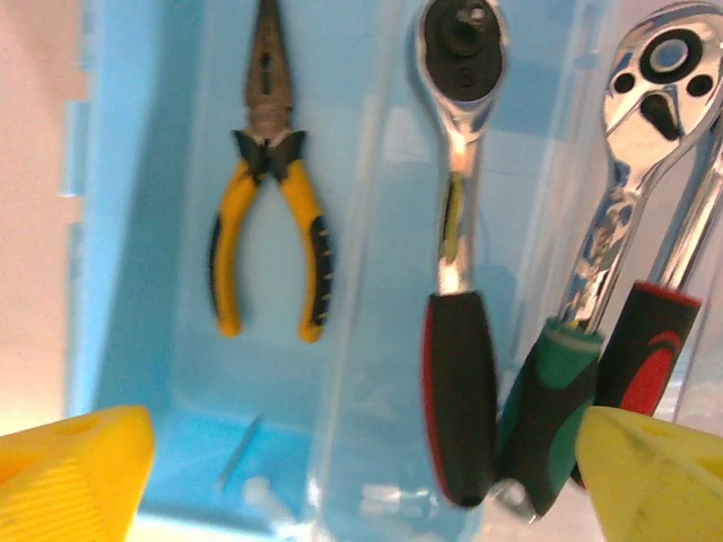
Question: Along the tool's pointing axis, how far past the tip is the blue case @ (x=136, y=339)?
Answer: approx. 0.09 metres

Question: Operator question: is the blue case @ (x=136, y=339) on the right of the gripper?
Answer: no

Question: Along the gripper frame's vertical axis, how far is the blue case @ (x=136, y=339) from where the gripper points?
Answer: 0.04 metres down

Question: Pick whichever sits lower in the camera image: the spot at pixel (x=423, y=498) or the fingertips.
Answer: the spot at pixel (x=423, y=498)

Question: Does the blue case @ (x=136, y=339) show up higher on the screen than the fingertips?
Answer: yes

